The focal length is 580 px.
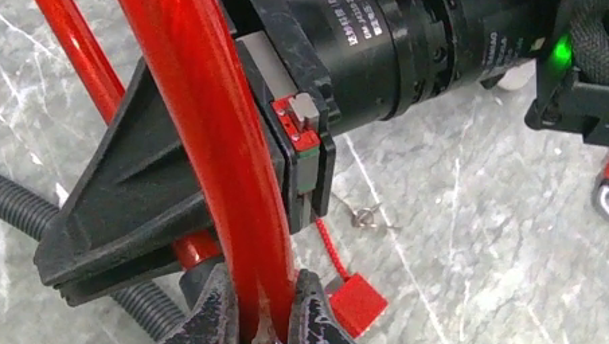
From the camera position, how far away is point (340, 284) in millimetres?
397

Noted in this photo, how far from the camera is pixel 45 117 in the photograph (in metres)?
0.41

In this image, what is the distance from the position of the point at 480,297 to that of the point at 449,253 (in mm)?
39

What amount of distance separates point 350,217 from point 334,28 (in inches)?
9.60

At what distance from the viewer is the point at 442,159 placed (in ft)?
1.56

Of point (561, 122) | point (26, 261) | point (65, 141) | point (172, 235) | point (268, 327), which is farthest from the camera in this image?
point (65, 141)

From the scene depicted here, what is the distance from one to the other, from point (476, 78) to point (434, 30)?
0.03 meters

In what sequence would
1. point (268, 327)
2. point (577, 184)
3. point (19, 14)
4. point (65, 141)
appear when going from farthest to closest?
1. point (577, 184)
2. point (19, 14)
3. point (65, 141)
4. point (268, 327)

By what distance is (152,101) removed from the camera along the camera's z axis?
197 millimetres

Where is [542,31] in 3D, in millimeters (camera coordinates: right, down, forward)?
(91, -53, 226)

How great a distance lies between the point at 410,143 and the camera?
47.6cm

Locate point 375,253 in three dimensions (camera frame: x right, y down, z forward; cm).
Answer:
(5.1, 5.9, 41.7)

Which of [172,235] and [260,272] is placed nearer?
[260,272]

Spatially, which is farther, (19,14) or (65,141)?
(19,14)

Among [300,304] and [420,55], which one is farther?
[420,55]

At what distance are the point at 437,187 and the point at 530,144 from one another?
10.7cm

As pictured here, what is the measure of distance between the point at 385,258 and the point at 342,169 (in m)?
0.08

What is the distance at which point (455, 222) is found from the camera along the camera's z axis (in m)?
0.45

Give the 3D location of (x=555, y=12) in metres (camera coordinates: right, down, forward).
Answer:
(0.095, -0.060, 0.223)

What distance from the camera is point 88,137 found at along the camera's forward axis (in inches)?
16.31

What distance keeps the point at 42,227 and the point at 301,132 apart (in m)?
0.24

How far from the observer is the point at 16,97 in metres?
0.42

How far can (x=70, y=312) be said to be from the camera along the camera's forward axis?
13.79 inches
